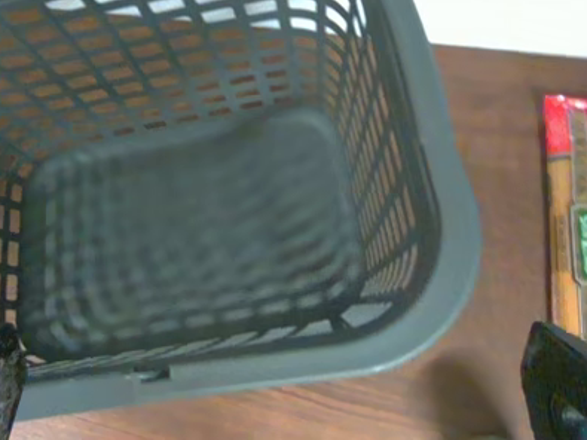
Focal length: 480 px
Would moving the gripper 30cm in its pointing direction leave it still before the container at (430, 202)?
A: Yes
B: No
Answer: B
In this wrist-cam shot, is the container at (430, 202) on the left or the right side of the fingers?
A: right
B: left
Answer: A
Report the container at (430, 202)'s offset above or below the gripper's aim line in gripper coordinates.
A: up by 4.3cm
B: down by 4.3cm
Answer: B
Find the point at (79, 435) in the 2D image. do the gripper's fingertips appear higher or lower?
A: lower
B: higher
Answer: B
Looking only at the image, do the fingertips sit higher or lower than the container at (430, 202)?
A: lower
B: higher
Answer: A
